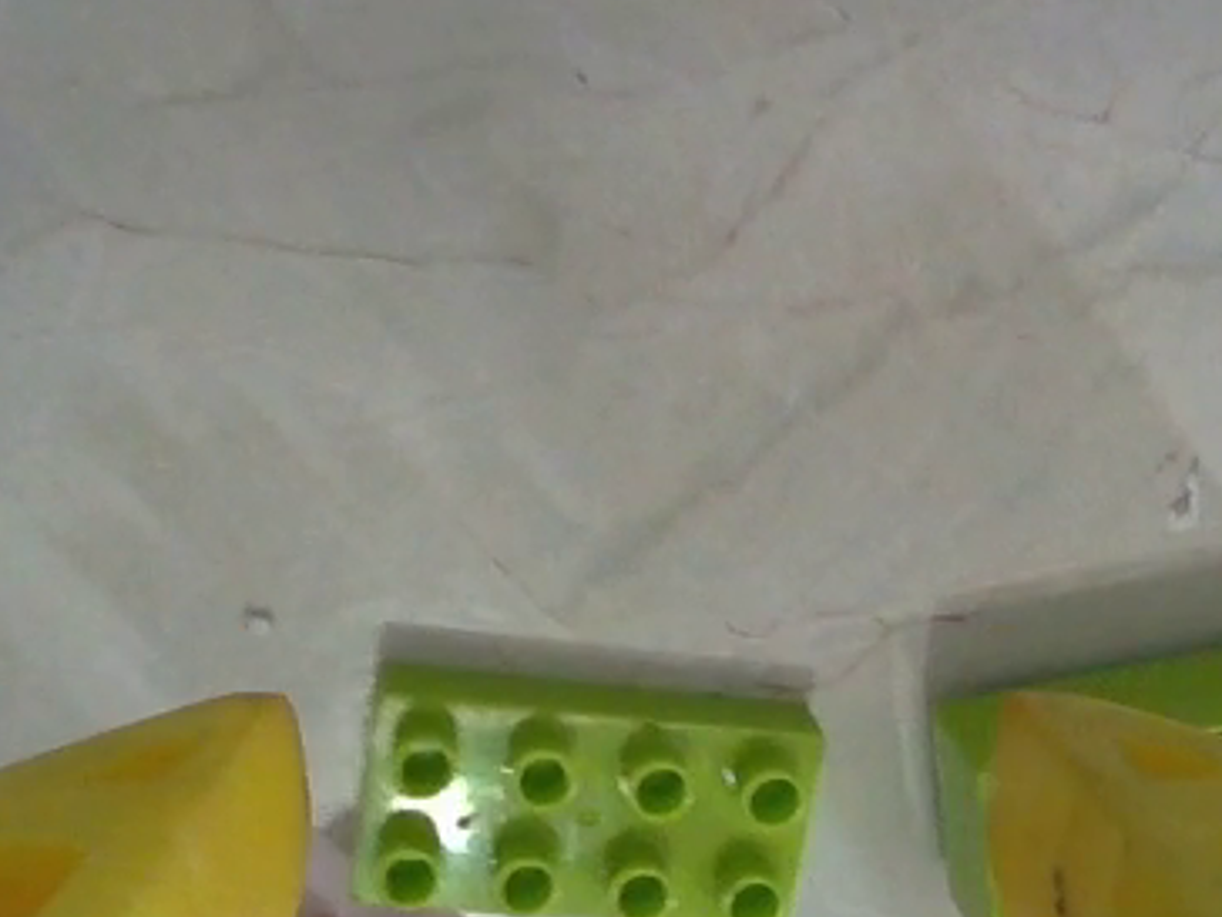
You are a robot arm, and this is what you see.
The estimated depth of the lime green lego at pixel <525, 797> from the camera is 17.7cm.
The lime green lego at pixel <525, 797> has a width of 3.1cm.
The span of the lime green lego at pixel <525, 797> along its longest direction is 6.1cm.
